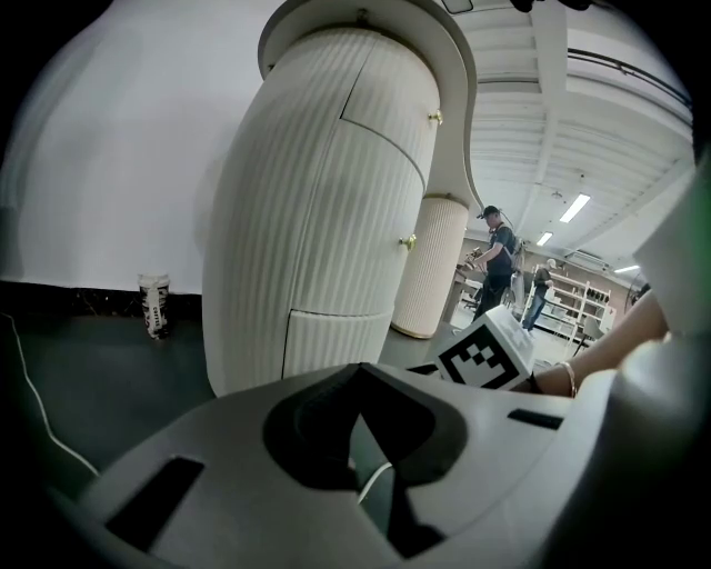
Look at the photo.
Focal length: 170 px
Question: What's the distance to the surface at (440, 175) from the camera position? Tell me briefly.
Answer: Measured from the camera, the surface at (440, 175) is 52.8 cm away.

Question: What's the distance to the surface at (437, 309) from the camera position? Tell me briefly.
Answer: Measured from the camera, the surface at (437, 309) is 77.9 cm away.

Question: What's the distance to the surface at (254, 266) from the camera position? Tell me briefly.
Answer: Measured from the camera, the surface at (254, 266) is 15.5 cm away.

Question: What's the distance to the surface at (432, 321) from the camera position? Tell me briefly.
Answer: Measured from the camera, the surface at (432, 321) is 78.8 cm away.

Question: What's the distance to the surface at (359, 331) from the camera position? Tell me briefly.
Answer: Measured from the camera, the surface at (359, 331) is 21.3 cm away.

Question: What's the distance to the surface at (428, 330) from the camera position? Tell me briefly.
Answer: Measured from the camera, the surface at (428, 330) is 79.3 cm away.

